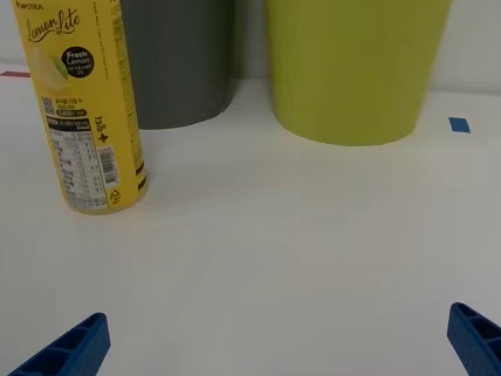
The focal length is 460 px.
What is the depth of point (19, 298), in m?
0.275
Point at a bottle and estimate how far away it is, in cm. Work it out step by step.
Pixel: (69, 19)
Endpoints: (27, 61), (125, 37)
Apparent size = sqrt((125 - 27)**2 + (61 - 37)**2) = 101 px
Physical size ~ 6.2 cm
Depth = focal length * physical size / apparent size = 460 * 6.2 / 101 = 28.2 cm
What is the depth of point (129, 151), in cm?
33.4
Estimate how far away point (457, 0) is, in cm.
52.4
